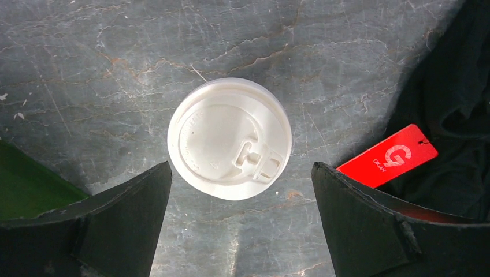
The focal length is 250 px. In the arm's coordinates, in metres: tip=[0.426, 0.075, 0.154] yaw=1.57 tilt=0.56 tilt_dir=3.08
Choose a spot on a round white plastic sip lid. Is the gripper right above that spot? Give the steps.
Round white plastic sip lid: pixel (230, 138)
Spot straight below the gripper: (240, 151)
Offset right in the picture ≈ -0.007 m
Offset up in the picture ≈ 0.011 m
Picture right, in the arm's axes = (cos(yaw), sin(yaw)) = (cos(1.57), sin(1.57)) = (0.001, 1.000)
Picture up, in the arm's axes = (-sin(yaw), cos(yaw)) = (-1.000, 0.001)
Move = offset right × picture right + offset up × picture up = -0.007 × (0.001, 1.000) + 0.011 × (-1.000, 0.001) = (-0.011, -0.007) m
Goal = tip + move = (0.426, 0.075) + (-0.011, -0.007) = (0.415, 0.068) m
Distance to move = √((-0.011)² + (-0.007)²) = 0.013 m
Lined up (within 0.02 m)? 0.013 < 0.02, so yes
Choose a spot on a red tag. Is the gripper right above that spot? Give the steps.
Red tag: pixel (405, 150)
Spot straight below the gripper: (240, 151)
Offset right in the picture ≈ 0.184 m
Offset up in the picture ≈ -0.035 m
Picture right, in the arm's axes = (cos(yaw), sin(yaw)) = (cos(1.57), sin(1.57)) = (0.001, 1.000)
Picture up, in the arm's axes = (-sin(yaw), cos(yaw)) = (-1.000, 0.001)
Move = offset right × picture right + offset up × picture up = 0.184 × (0.001, 1.000) + (-0.035) × (-1.000, 0.001) = (0.035, 0.184) m
Goal = tip + move = (0.426, 0.075) + (0.035, 0.184) = (0.461, 0.259) m
Distance to move = √(0.035² + 0.184²) = 0.187 m
Lined up (within 0.02 m)? 0.187 ≥ 0.02, so no
